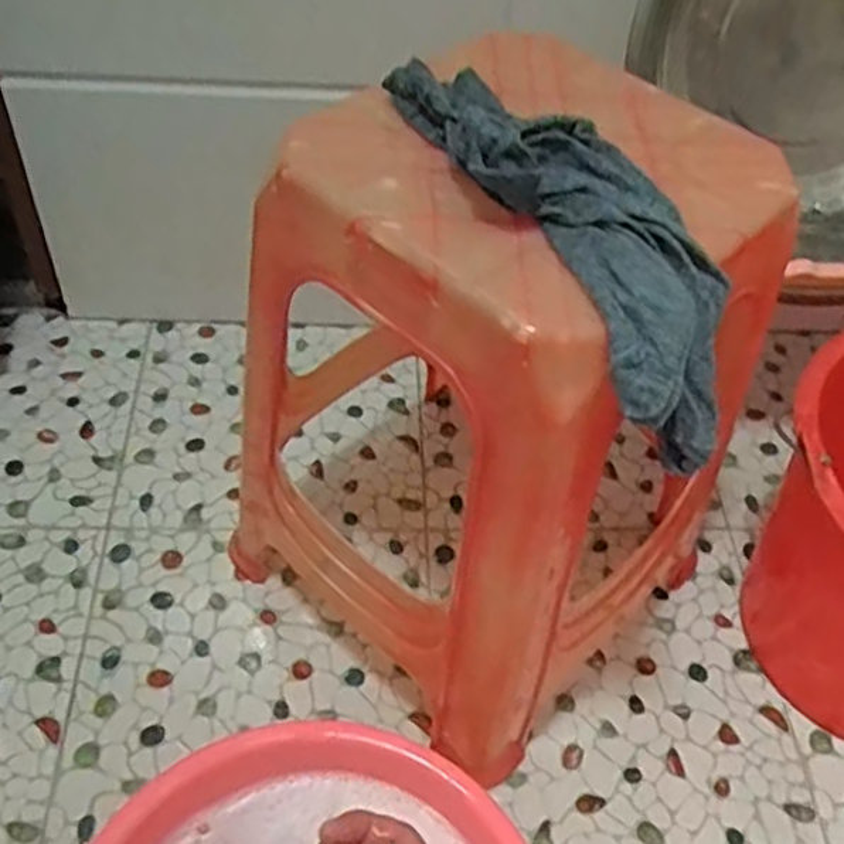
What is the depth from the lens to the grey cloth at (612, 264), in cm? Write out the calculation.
Edges: (413, 57), (711, 456)
True size parallel to the image plane ≈ 27.3 cm
Size in the image = √((711 - 413)² + (456 - 57)²) = 498 px
Focal length ≈ 900 px
Depth = focal length · true size / size in the image = 900 · 27.3 / 498 = 49.3 cm
